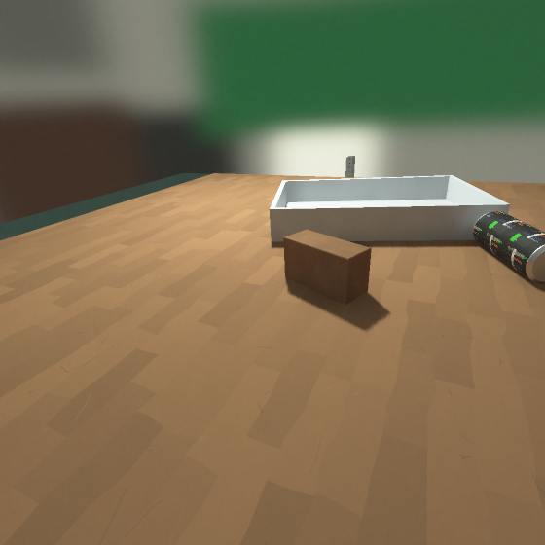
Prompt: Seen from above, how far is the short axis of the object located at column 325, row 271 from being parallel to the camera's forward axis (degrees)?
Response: 49°

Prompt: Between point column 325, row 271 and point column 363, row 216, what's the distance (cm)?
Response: 19.2 centimetres

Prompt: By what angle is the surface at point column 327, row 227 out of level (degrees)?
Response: 90°

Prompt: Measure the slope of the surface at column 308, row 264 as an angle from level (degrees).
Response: 90°

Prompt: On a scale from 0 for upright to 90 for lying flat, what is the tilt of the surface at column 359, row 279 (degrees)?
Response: 0°

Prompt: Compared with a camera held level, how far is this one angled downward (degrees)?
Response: 26°

